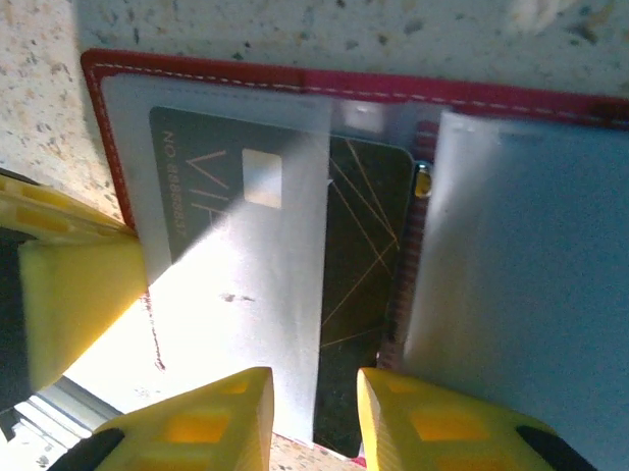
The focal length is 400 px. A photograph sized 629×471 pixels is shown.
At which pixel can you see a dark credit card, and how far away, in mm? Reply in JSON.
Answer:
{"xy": [361, 246], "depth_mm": 76}

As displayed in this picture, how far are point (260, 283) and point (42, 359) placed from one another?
0.048 metres

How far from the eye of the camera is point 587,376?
66 millimetres

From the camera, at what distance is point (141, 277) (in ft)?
0.357

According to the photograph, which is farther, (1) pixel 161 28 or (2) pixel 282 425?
(2) pixel 282 425

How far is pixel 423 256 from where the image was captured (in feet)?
0.234

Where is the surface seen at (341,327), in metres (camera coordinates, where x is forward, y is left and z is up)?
(0.087, -0.006, -0.020)

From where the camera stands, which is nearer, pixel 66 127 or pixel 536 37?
pixel 536 37

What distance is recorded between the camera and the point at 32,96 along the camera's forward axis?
4.37 inches

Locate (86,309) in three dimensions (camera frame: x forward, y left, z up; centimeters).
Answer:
(8.9, 5.2, -1.7)

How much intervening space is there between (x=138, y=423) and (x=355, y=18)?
75 millimetres

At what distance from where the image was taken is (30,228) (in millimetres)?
81

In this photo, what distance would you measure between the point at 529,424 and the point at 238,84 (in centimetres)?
7.9

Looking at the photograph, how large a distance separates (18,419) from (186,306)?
0.258 meters

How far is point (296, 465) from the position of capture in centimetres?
13.4

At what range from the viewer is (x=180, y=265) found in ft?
0.338

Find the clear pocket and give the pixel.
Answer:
(259, 286)

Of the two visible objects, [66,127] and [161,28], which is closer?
[161,28]

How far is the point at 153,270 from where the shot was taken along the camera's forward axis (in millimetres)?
110
